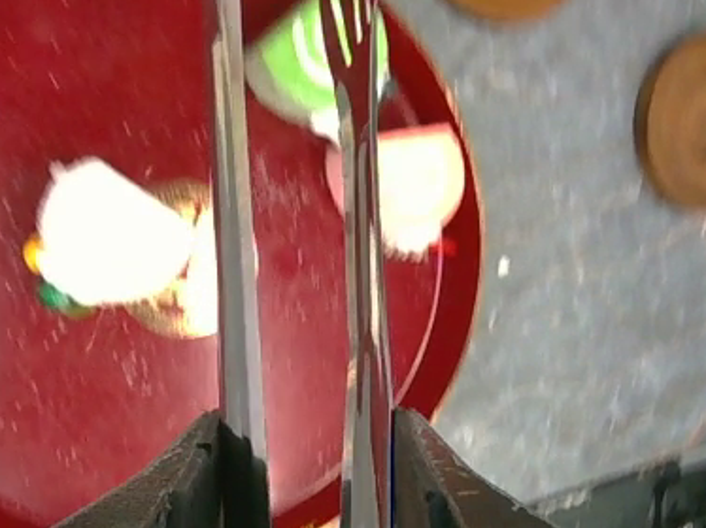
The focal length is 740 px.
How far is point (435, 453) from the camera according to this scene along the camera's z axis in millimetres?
120

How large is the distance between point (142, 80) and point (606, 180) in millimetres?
274

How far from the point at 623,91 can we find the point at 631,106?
10mm

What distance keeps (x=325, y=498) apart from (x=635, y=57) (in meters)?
0.312

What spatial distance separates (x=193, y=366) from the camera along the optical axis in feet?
1.153

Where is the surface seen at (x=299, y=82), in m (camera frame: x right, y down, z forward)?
(-0.023, -0.078, 0.327)

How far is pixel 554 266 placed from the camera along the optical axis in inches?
17.37

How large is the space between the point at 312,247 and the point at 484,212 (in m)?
0.105

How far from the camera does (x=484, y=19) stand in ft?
1.316

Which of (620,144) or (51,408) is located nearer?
(51,408)

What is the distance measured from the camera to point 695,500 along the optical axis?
498 mm

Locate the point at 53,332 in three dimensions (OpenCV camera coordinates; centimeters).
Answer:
(-13.4, 3.1, 32.4)

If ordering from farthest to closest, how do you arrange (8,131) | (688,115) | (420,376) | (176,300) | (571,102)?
1. (688,115)
2. (571,102)
3. (420,376)
4. (176,300)
5. (8,131)

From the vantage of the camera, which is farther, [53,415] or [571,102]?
[571,102]

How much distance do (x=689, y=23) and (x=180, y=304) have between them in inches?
13.80

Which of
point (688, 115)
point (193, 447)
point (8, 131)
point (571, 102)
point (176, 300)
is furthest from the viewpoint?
point (688, 115)

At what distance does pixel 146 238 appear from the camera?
304 millimetres

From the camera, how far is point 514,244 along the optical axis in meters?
0.428

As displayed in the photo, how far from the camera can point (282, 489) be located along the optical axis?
0.375 metres

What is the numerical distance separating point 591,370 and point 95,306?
29.9cm

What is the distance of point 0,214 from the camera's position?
1.022 feet

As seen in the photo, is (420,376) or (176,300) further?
(420,376)

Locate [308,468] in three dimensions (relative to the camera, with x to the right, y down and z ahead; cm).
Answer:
(-2.3, 10.8, 38.1)
